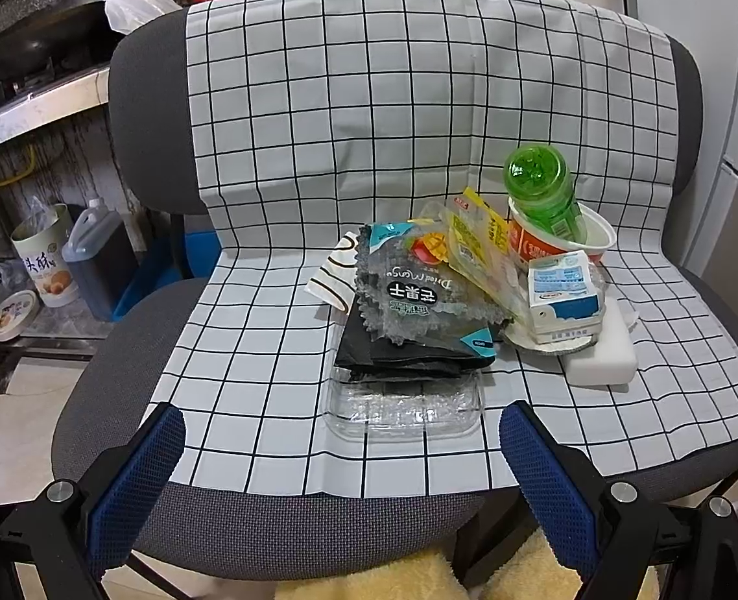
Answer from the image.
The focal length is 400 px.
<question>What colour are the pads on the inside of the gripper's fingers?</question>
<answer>The pads are dark blue.</answer>
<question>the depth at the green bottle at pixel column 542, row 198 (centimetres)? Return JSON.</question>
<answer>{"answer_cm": 33.6}</answer>
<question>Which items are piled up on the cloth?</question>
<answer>There's a dried mango bag, a clear plastic tray, a green bottle, a red and white tub, a small blue-and-white carton, a white block, and some black and yellow packaging.</answer>
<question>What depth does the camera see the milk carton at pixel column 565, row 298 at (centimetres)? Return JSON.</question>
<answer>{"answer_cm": 32.2}</answer>
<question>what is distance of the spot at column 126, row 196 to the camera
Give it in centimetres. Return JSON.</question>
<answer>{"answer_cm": 100.8}</answer>
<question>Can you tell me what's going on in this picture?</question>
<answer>A gripper is poised in front of a pile of empty packaging and containers resting on a checked cloth draped over grey chairs.</answer>
